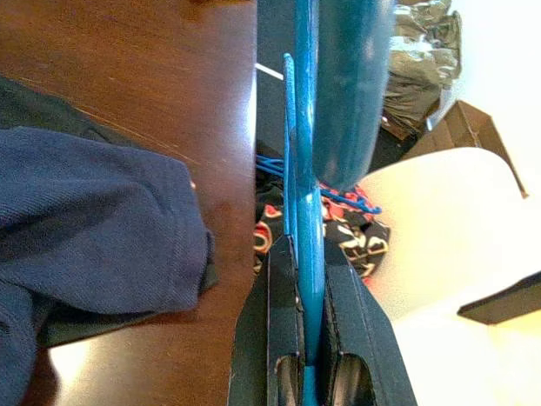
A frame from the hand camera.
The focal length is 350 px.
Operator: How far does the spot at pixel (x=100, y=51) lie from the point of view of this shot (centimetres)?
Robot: 31.3 centimetres.
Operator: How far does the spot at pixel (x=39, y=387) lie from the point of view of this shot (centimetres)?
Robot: 16.7 centimetres.
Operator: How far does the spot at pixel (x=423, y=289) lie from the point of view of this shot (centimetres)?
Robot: 39.6 centimetres.
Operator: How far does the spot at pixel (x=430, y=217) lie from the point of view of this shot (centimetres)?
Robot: 46.3 centimetres.
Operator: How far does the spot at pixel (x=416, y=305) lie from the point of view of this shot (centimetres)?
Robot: 38.5 centimetres.
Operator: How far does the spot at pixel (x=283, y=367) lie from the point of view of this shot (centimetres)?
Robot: 6.5 centimetres.
